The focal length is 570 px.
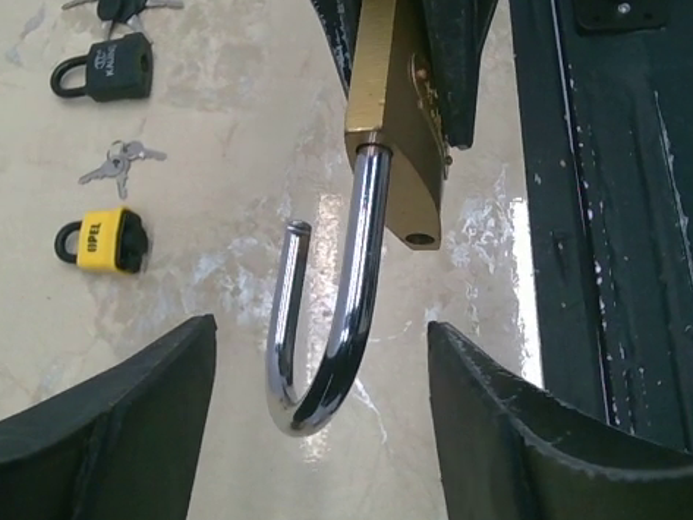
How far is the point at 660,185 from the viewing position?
40.2 cm

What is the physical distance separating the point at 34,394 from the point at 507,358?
33.1cm

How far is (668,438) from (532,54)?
0.303 m

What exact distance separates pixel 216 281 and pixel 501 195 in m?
0.220

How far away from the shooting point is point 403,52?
130 millimetres

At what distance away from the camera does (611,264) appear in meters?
0.390

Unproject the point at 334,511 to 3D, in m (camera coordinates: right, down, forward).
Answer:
(-0.007, 0.157, 0.360)

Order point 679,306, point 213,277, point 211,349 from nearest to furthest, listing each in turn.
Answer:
point 211,349
point 679,306
point 213,277

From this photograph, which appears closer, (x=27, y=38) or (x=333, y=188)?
(x=333, y=188)

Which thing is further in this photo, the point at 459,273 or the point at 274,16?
the point at 274,16

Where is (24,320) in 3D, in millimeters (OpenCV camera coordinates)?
(-241, 45, 428)

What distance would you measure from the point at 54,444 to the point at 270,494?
12.61 inches

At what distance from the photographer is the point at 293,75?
0.478m

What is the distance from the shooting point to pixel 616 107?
42.8 centimetres

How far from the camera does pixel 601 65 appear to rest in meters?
0.443

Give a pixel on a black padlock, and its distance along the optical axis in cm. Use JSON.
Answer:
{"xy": [103, 71], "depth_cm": 47.0}

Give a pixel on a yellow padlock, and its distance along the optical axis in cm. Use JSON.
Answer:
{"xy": [101, 242], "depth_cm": 41.2}

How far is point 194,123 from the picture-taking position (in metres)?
0.472

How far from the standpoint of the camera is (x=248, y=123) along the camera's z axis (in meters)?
0.466
